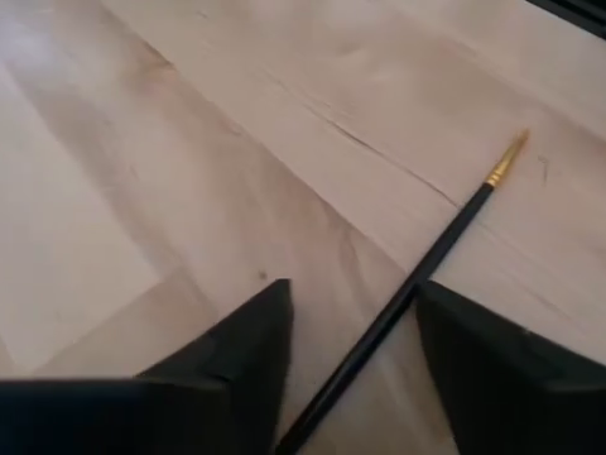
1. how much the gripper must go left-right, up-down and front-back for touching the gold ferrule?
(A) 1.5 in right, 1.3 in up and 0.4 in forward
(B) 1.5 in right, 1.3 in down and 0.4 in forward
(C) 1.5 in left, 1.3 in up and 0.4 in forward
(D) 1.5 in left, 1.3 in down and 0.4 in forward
A
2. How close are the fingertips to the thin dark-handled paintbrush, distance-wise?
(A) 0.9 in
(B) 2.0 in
A
